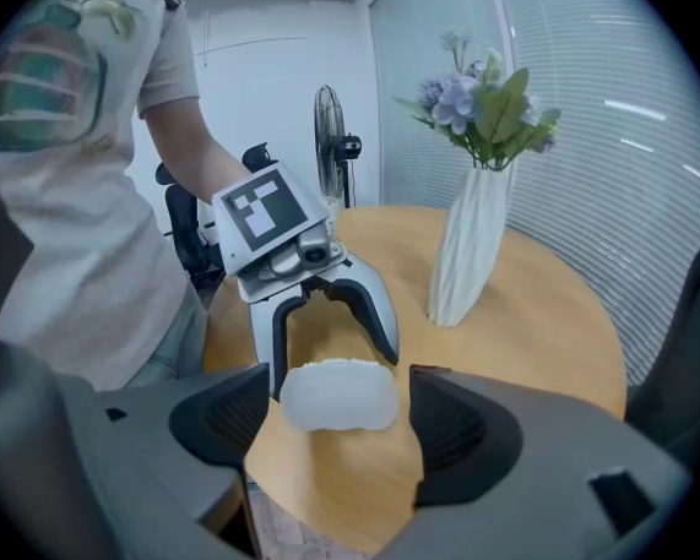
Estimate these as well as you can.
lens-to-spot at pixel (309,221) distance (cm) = 13.7
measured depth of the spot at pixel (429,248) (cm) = 46.5
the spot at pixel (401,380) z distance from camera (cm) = 20.2
